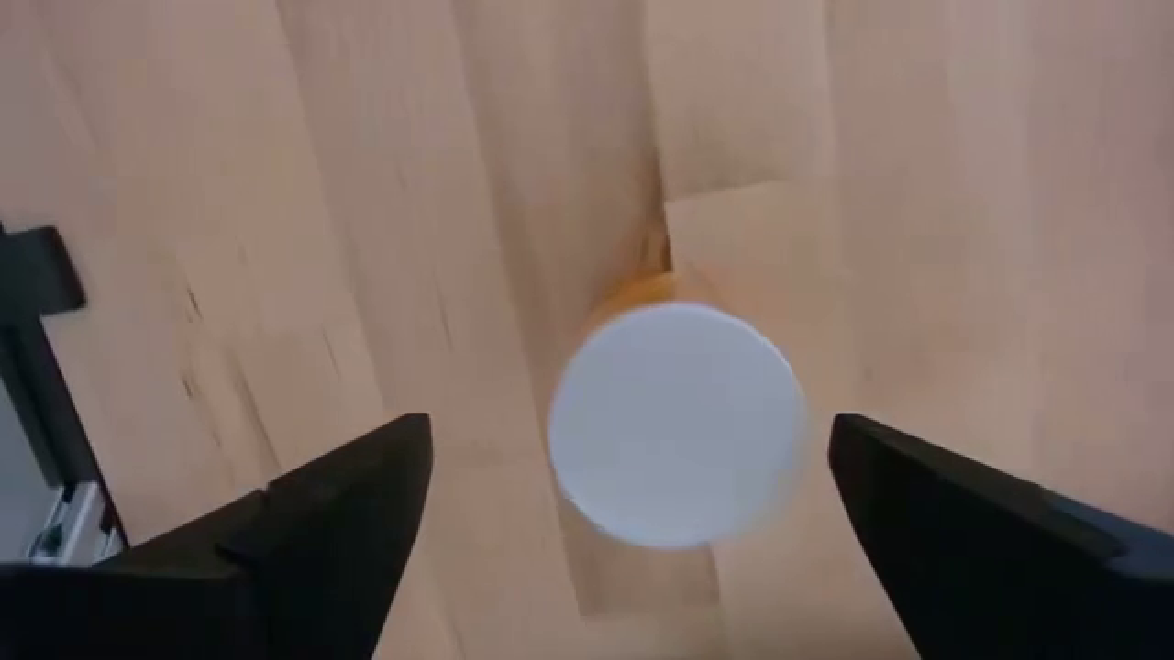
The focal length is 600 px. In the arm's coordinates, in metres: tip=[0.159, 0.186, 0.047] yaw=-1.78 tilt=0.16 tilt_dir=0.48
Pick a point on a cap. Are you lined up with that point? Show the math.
Cap: at (677, 422)
Where the gripper would land: (641, 435)
Gap right in the image: about 0.006 m
Gap up in the image: about 0.007 m
Image right, in the arm's axes = (cos(yaw), sin(yaw)) = (cos(-1.78), sin(-1.78)) = (-0.208, -0.978)
Image up, in the arm's axes = (-sin(yaw), cos(yaw)) = (0.978, -0.208)
Move = gap right * image right + gap up * image up = 0.006 * (-0.208, -0.978) + 0.007 * (0.978, -0.208) = (0.006, -0.007) m
New position = tip + move = (0.159, 0.186) + (0.006, -0.007) = (0.165, 0.179) m
Length of the move = sqrt(0.006^2 + (-0.007)^2) = 0.009 m
Lined up (within 0.02 m)? 0.009 < 0.02, so yes
